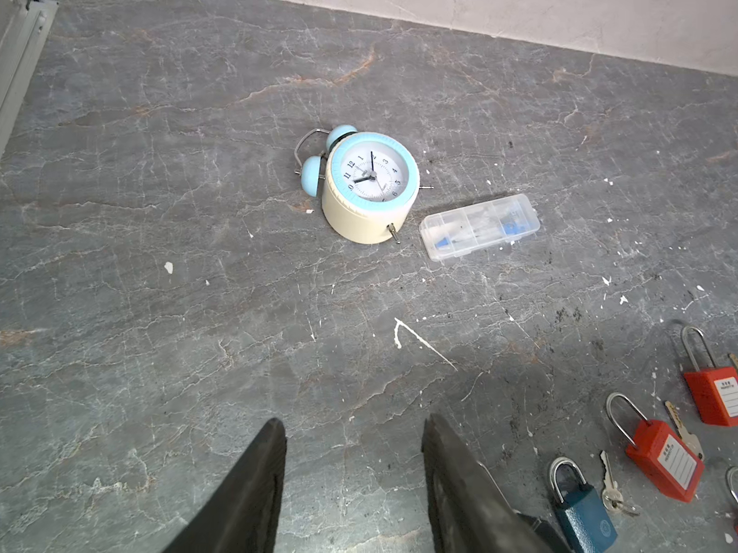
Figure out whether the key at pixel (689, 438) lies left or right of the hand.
Right.

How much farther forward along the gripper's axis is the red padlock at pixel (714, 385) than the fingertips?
14.9 centimeters.

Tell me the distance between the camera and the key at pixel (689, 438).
29.4 centimeters.

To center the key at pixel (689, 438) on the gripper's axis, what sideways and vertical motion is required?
31.9 centimeters to the right and 18.5 centimeters down.

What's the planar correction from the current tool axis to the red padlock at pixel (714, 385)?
34.4 centimeters to the right and 14.3 centimeters down.

